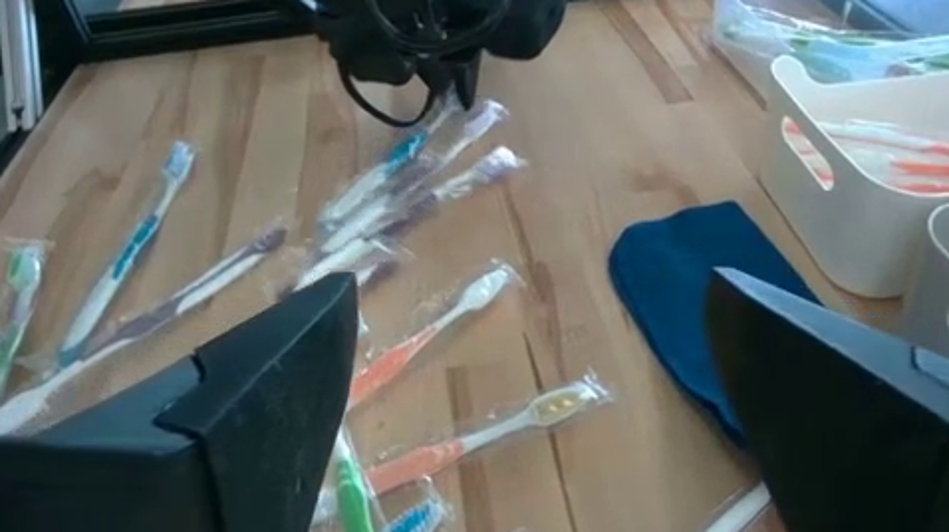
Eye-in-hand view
Question: Need the left-right offset of the blue-and-white toothbrush at column 177, row 165 wrt the fingertips.
Answer: 23.6 cm left

Question: How far forward until the jaws are level with the blue-and-white toothbrush at column 177, row 165?
Answer: 35.1 cm

